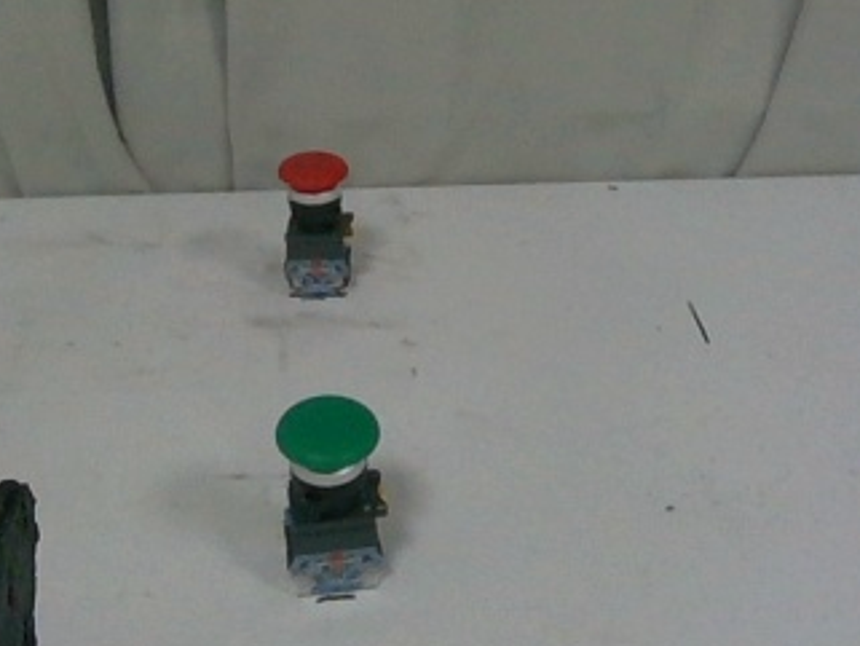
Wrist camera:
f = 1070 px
Operator: If the photo were read like a map with north at the top, which of the red-capped button at (309, 172) or the green button at (328, 432) would be further south?
Robot: the green button
Operator: Would the green button at (328, 432) need a longer hook than the red-capped button at (309, 172) to pull it in to the camera?
Robot: no
